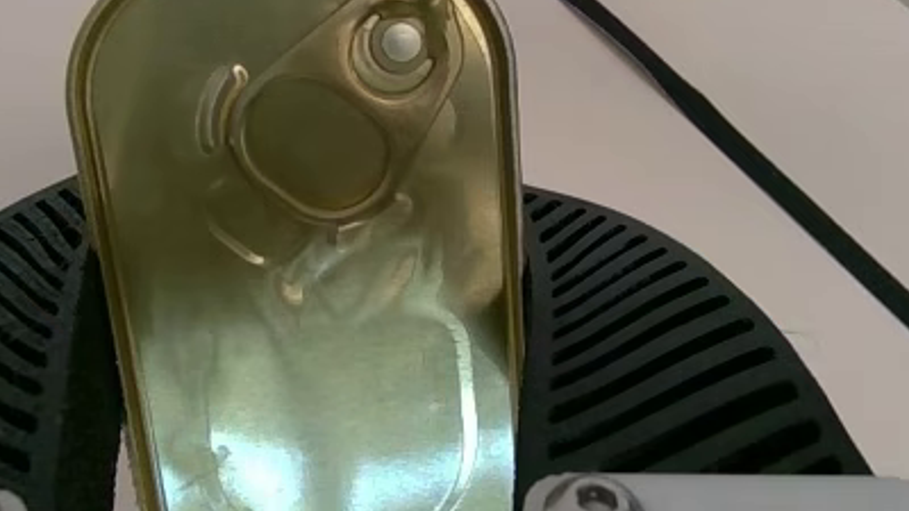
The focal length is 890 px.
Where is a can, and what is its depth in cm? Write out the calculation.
Pixel: (292, 110)
Endpoints: (111, 309), (518, 271)
Size in the image = √((518 − 111)² + (309 − 271)²) = 409 px
Physical size ≈ 5.0 cm
Depth = focal length × physical size / size in the image = 890 × 5.0 / 409 = 10.9 cm
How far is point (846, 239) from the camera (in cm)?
44.9
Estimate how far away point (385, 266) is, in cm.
10.8
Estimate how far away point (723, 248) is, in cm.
42.0
